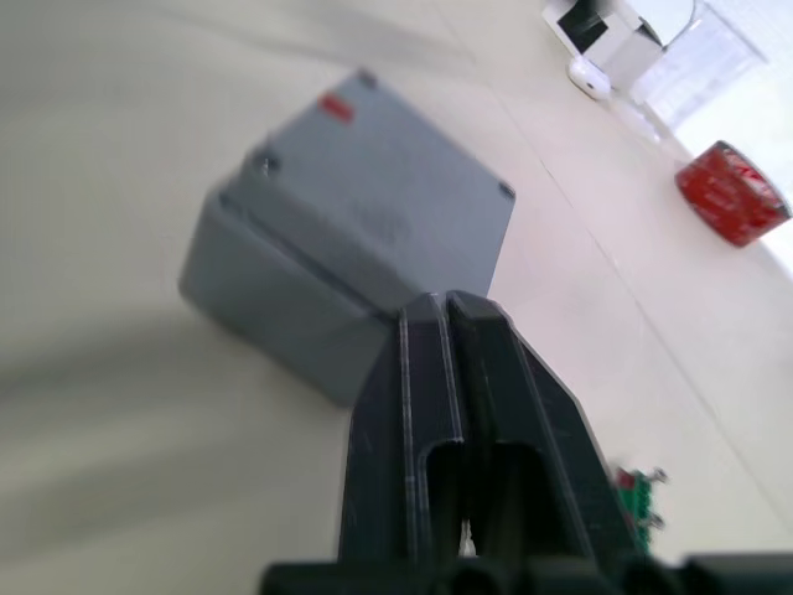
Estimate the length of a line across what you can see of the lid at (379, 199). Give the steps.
Real size ≈ 6.7 cm
Edge pixels: (287, 124), (487, 287)
Size in the image = sqrt((487 - 287)^2 + (287 - 124)^2) = 258 px
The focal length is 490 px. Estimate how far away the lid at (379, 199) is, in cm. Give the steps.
Distance from the camera = focal length * real size / size in the image = 490 * 6.7 / 258 = 12.7 cm
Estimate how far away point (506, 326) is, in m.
0.077
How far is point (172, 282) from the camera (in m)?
0.139
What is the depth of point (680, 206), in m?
0.456
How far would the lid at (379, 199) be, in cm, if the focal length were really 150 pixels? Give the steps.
Distance from the camera = focal length * real size / size in the image = 150 * 6.7 / 258 = 3.9 cm
